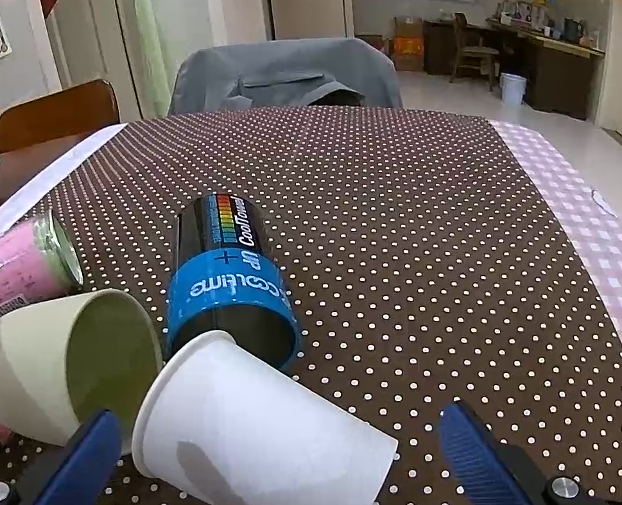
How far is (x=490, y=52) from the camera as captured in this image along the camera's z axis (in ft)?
11.432

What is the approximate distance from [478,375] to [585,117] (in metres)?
4.012

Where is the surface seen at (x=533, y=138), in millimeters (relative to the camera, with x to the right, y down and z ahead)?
(325, -174, 498)

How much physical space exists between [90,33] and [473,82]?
11.739ft

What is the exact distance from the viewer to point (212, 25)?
190.5 cm

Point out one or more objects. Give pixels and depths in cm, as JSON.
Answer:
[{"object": "white paper cup", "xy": [260, 450], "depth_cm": 12.1}, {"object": "green cup", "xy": [54, 367], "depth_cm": 12.8}, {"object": "black-and-blue cylinder", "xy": [228, 278], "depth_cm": 18.2}, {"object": "grey-draped chair", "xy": [285, 72], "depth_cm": 79.2}]

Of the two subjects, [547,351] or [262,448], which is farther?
[547,351]

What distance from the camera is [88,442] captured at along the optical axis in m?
0.079

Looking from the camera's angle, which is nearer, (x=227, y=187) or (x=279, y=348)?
(x=279, y=348)

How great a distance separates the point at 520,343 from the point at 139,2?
232.1cm

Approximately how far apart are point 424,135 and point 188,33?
1979 millimetres

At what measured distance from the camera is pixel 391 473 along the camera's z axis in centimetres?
15.8

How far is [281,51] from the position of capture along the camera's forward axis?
786 mm

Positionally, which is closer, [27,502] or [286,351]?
[27,502]

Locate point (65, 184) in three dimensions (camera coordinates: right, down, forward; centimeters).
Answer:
(-32.2, -10.0, 45.2)

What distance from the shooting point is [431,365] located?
20.6 centimetres

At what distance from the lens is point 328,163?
1.366 feet

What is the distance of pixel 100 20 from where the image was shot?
1730mm
